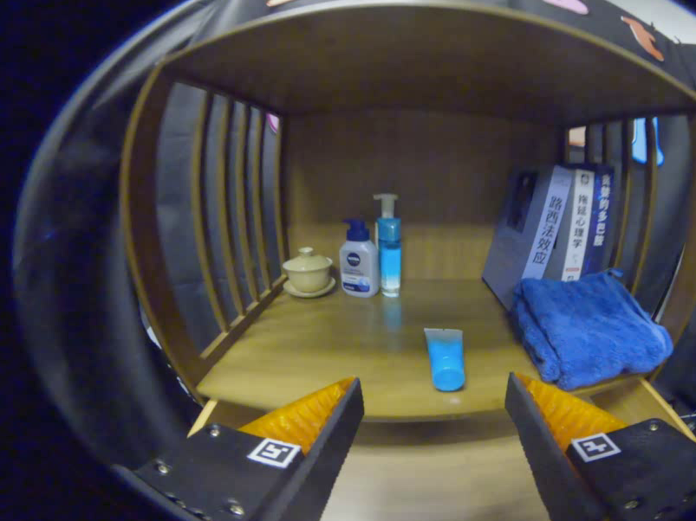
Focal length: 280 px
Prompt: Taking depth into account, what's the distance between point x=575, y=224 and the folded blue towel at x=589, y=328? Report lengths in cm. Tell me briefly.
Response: Around 18.7 cm.

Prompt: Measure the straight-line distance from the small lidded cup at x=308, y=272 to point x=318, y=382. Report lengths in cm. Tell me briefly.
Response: Somewhere around 22.3 cm.

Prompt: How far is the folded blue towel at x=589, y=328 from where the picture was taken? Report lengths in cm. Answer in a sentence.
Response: The depth is 20.1 cm.

